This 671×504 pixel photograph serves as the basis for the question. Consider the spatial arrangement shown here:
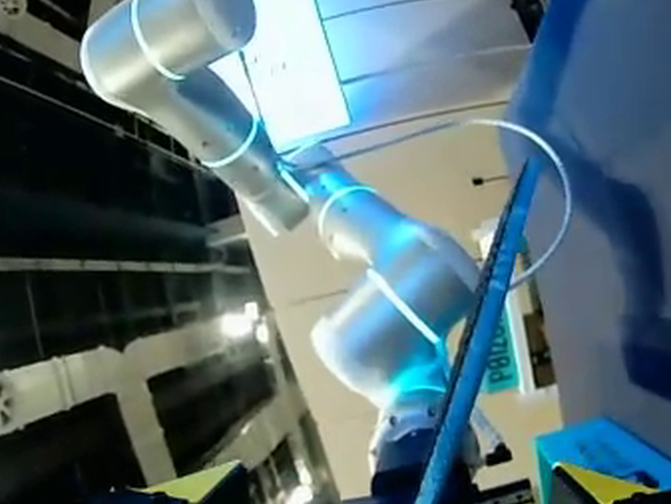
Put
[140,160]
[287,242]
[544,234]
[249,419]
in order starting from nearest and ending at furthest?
[544,234] → [287,242] → [140,160] → [249,419]

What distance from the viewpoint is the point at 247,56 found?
179.4 centimetres

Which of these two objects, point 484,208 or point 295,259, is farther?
point 295,259

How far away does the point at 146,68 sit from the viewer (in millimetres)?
370

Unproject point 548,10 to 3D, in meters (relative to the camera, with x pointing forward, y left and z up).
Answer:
(0.480, -0.284, 0.362)

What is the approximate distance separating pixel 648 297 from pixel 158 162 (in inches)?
265.11

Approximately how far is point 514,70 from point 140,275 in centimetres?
513.1

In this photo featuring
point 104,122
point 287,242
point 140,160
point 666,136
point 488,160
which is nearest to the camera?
point 666,136

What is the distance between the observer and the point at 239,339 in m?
6.83

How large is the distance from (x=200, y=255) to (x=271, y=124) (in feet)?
16.20

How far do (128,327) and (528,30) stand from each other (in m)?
5.30

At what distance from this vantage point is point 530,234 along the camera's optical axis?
883 millimetres

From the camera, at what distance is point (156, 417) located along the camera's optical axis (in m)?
4.90

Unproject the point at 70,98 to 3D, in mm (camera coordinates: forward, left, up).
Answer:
(4640, 3647, 2177)

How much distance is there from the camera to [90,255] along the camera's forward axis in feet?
15.28

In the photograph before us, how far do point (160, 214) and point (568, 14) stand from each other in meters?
6.26

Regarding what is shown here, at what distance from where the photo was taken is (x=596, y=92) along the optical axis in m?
0.43

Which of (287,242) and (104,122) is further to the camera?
(104,122)

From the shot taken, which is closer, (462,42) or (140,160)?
(462,42)

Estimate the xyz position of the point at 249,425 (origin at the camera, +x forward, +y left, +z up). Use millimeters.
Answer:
(6351, 1466, -2751)

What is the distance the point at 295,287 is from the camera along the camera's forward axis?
2.36 metres

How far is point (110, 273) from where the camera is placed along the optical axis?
4916mm

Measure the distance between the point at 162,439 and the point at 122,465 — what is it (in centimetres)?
71.6
